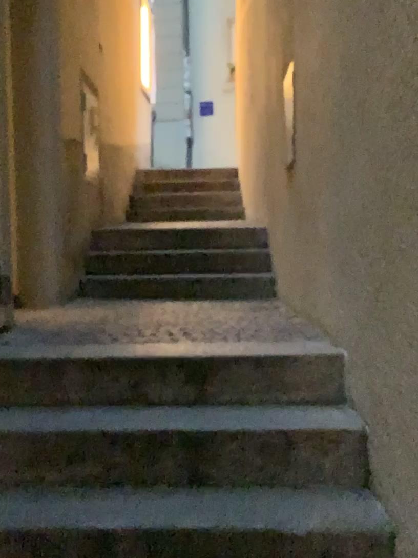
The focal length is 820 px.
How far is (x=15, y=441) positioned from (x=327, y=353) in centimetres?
108

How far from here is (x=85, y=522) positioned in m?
2.15

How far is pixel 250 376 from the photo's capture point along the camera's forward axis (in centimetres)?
280

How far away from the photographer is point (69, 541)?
2.13m

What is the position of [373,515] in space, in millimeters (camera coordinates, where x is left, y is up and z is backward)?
(-436, -627, -2199)

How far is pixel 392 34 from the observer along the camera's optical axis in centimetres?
205

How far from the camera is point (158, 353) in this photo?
9.43ft

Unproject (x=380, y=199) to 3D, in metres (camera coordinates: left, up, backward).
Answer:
(-0.46, 0.21, -2.23)

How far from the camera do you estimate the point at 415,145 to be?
1843 mm

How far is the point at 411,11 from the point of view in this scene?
1.85 metres

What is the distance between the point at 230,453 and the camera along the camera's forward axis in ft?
8.22

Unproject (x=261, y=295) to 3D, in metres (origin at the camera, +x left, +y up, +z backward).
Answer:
(-0.32, -0.10, -4.95)

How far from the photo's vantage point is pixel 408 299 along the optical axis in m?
1.93
